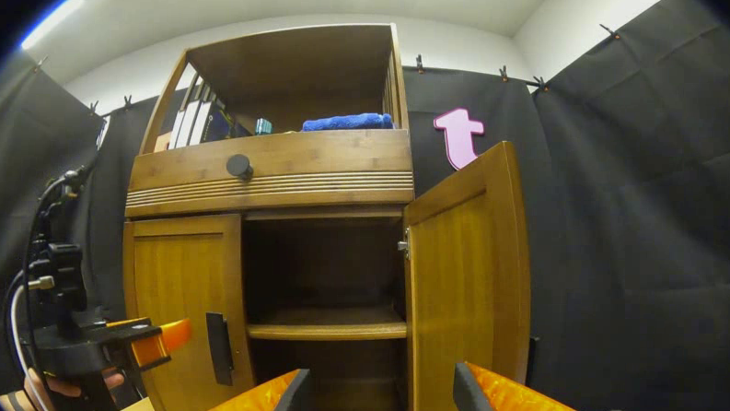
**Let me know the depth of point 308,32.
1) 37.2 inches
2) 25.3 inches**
2)

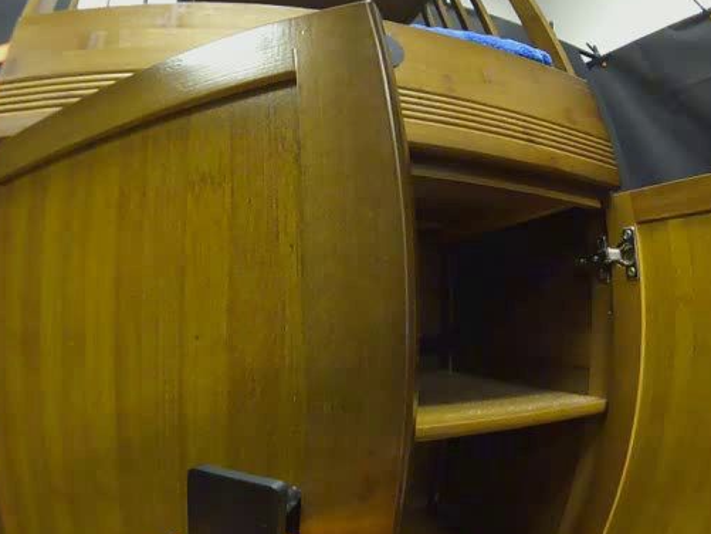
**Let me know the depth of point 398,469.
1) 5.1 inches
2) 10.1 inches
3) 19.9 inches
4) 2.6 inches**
1)

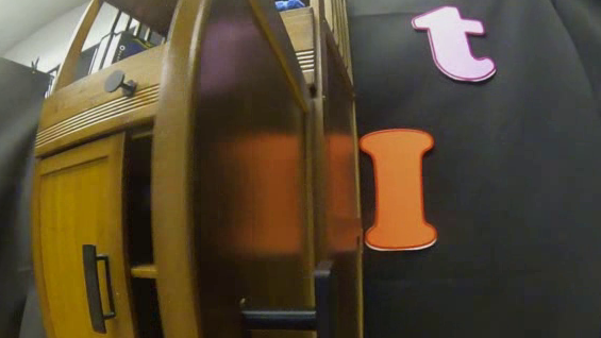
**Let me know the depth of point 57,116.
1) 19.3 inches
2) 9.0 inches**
1)

